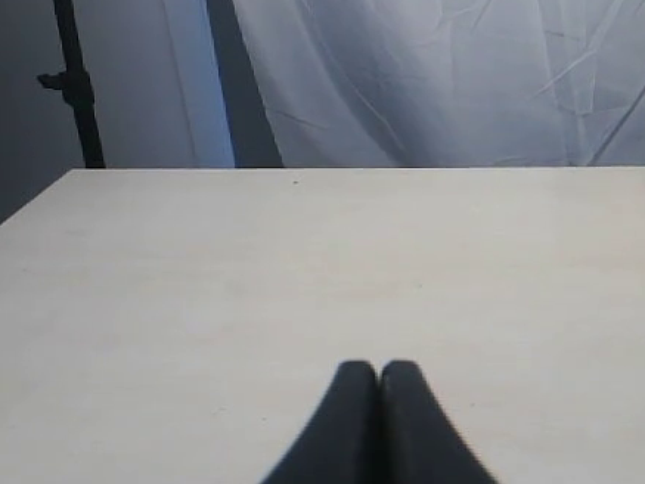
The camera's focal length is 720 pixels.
Query: Tell me the distance from the viewpoint to point column 527, row 394.
Result: 41.2 cm
Query: Quick one: depth of point column 368, row 11?
Result: 84.6 cm
Query: Given 60 cm, is point column 315, row 9 nearer the camera than that? (Y/N)
Result: N
Query: Which is farther away in this picture, point column 326, row 0 or point column 532, row 182?
Result: point column 326, row 0
Query: What's the z-distance of point column 37, row 347 from the camera?
Result: 50.4 cm
Query: Does point column 96, row 50 sit beyond the 57 cm mark from the camera? (Y/N)
Result: Y
Query: What distance is there between point column 96, row 50 and point column 527, row 394?
Result: 90.1 cm
